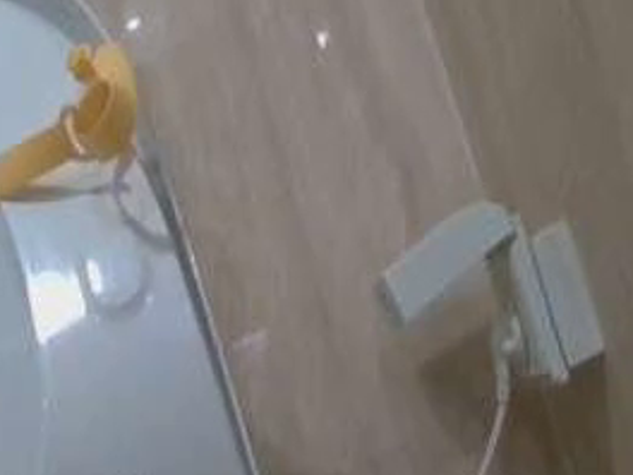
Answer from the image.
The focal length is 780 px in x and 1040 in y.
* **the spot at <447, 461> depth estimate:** 64 centimetres
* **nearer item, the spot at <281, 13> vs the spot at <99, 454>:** the spot at <99, 454>
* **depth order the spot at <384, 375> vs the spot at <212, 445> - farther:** the spot at <384, 375>
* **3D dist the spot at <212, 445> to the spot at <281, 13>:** 45 centimetres
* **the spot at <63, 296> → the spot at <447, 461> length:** 37 centimetres
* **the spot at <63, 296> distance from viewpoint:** 39 centimetres
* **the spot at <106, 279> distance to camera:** 39 centimetres
